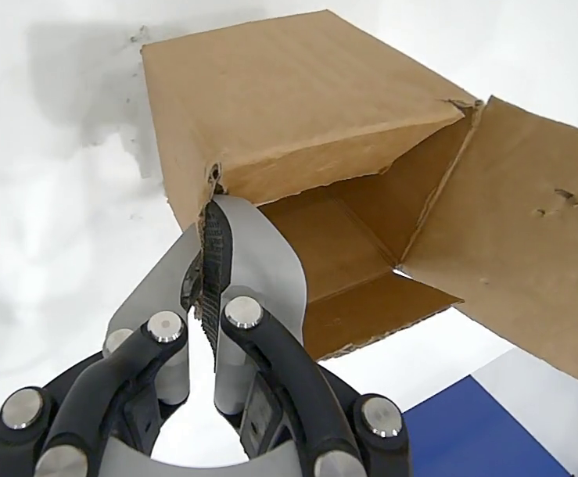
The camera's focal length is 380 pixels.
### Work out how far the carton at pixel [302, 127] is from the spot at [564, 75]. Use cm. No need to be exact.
26 centimeters

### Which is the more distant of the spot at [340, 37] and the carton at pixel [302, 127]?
the spot at [340, 37]

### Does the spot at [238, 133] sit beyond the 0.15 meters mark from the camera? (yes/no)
no

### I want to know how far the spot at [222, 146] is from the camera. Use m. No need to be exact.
0.09 meters

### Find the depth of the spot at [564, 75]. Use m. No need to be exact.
0.27 meters

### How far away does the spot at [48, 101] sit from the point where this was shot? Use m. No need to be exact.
0.14 meters

